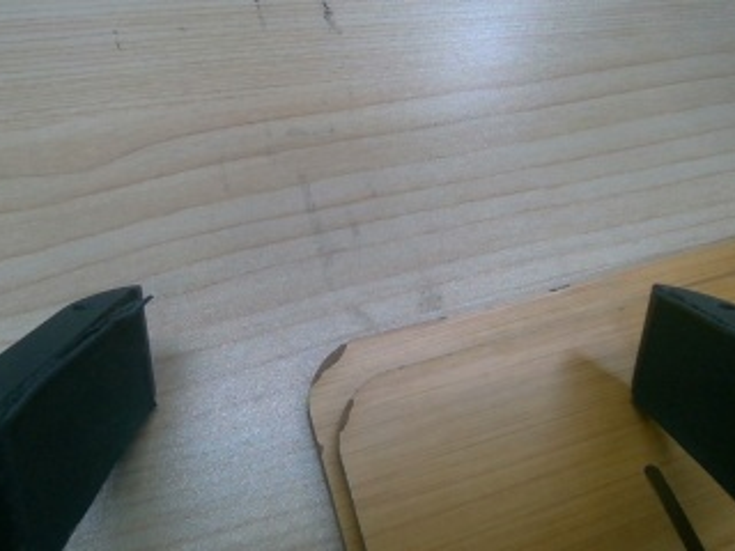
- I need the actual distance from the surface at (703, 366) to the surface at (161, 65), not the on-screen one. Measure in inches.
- 5.6 inches
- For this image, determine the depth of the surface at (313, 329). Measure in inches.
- 4.1 inches
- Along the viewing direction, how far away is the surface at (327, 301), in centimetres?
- 10.9 centimetres
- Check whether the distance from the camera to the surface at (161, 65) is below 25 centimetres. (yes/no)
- Yes
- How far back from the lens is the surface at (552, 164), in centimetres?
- 13.7 centimetres
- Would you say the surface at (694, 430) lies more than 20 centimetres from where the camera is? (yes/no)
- No
